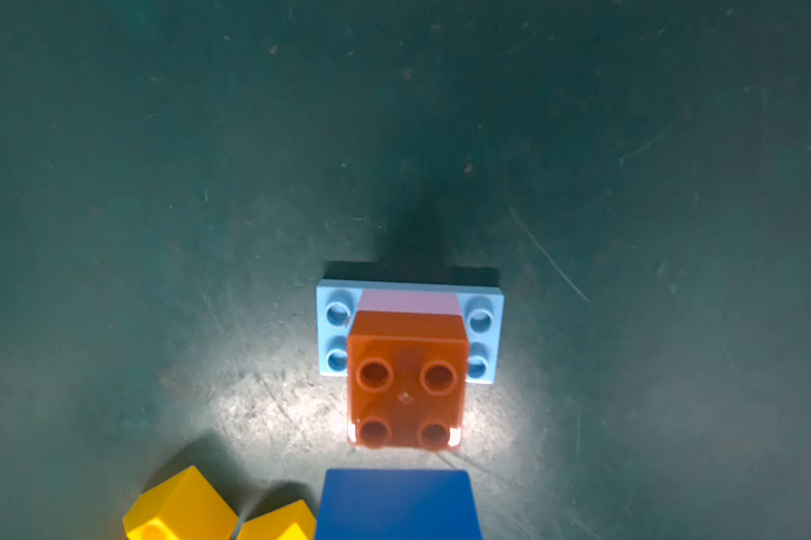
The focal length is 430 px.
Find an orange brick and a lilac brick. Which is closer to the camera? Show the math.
Orange brick: pixel (407, 378), depth ≈ 11.2 cm
Lilac brick: pixel (410, 299), depth ≈ 13.8 cm
Depths: 11.2 < 13.8
Closer to the camera: orange brick
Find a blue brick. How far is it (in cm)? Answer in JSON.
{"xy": [395, 516], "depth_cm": 8.2}
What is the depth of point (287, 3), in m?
0.13
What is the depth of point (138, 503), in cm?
18.1
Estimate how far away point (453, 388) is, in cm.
11.1
